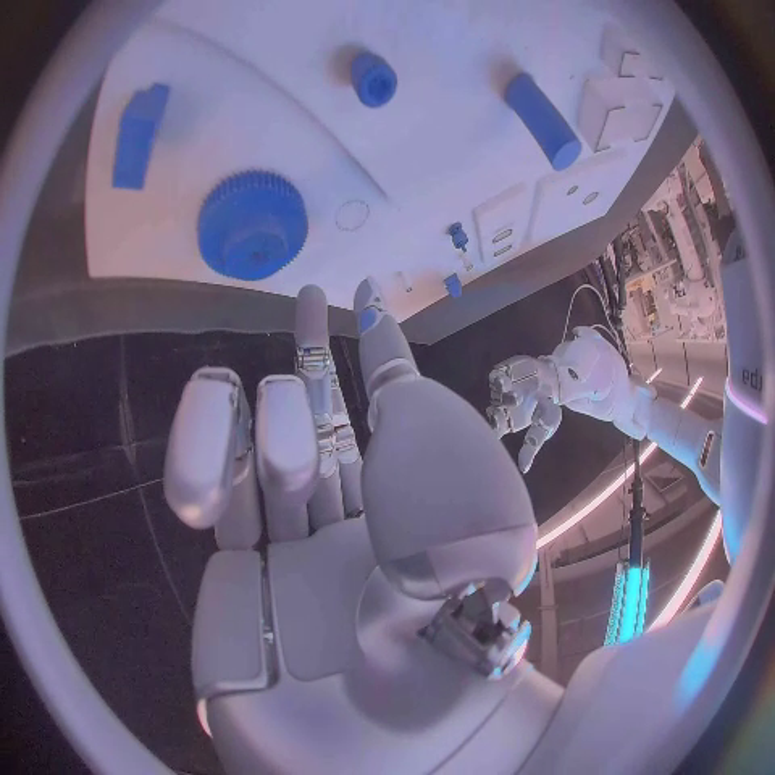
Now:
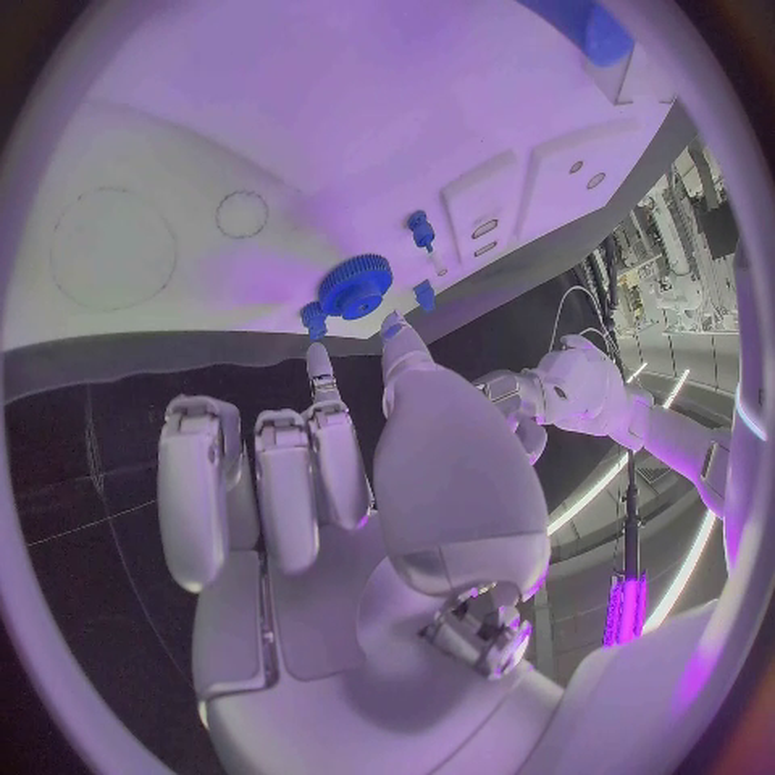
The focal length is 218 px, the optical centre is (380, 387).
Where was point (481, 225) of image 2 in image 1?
[500, 233]
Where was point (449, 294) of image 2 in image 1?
[474, 286]
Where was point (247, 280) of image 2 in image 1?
[336, 259]
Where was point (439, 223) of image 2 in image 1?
[470, 231]
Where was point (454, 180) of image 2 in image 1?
[482, 203]
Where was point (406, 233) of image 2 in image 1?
[446, 237]
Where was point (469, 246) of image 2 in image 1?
[490, 248]
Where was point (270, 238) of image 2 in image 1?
[362, 232]
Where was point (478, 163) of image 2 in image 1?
[499, 192]
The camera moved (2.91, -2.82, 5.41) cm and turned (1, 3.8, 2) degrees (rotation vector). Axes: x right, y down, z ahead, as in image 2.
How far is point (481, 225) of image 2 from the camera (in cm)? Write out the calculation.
In image 1: (500, 233)
Lens distortion: too large to triangulate
Depth ~ 14.1 cm
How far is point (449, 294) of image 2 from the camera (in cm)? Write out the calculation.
In image 1: (474, 286)
Lens distortion: too large to triangulate
Depth ~ 30.4 cm
